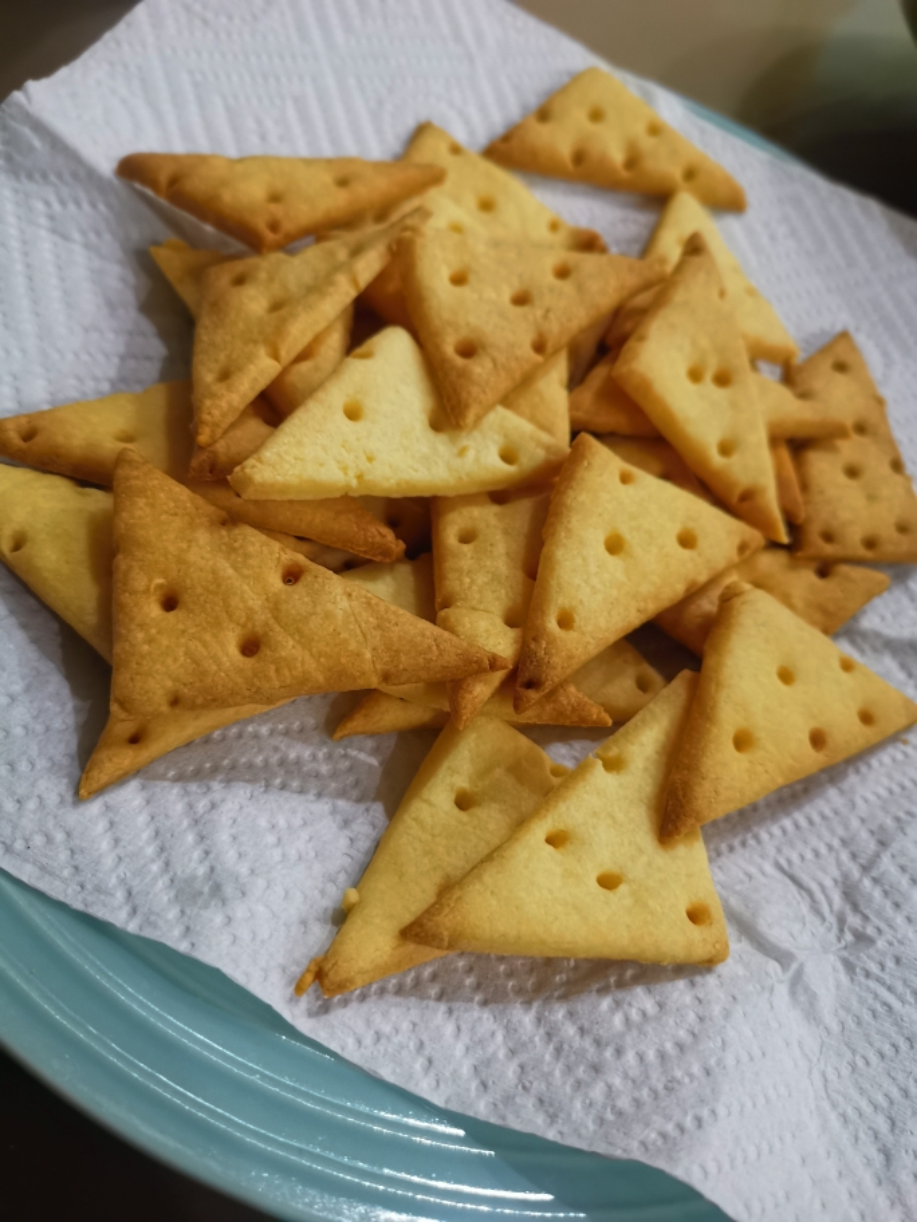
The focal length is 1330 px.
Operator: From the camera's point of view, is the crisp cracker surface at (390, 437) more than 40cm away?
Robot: No
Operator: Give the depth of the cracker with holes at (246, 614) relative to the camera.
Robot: 20.4cm
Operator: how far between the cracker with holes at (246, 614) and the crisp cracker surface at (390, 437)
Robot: 4.1cm
